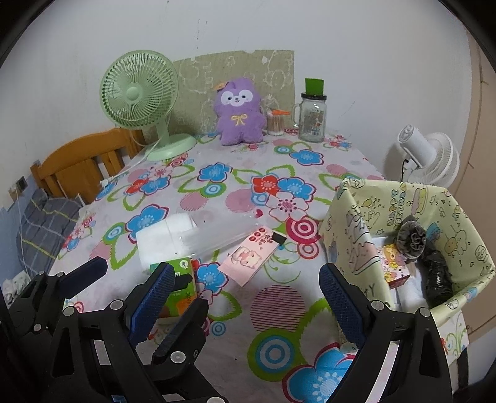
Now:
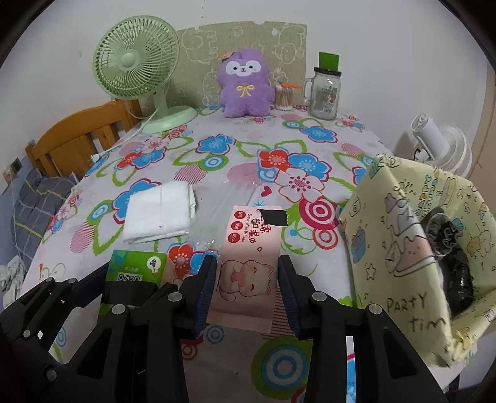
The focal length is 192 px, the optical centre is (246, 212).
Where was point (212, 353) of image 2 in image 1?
[216, 343]
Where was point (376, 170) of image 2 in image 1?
[341, 192]
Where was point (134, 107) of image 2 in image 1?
[138, 135]
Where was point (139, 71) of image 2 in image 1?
[143, 104]
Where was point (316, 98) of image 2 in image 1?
[305, 122]
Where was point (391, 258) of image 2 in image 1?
[352, 261]
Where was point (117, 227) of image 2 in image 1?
[132, 246]
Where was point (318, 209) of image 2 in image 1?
[302, 226]
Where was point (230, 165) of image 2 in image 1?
[227, 191]
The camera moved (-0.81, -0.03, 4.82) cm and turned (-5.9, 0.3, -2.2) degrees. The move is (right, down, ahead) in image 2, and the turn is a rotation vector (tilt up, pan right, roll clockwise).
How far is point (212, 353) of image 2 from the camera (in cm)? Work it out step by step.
Same point in image 1: (216, 343)
Lens distortion: too large to triangulate
Depth by eye ≈ 12.3 cm
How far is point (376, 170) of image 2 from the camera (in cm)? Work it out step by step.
Same point in image 1: (341, 192)
Lens distortion: too large to triangulate
Depth by eye ≈ 12.2 cm
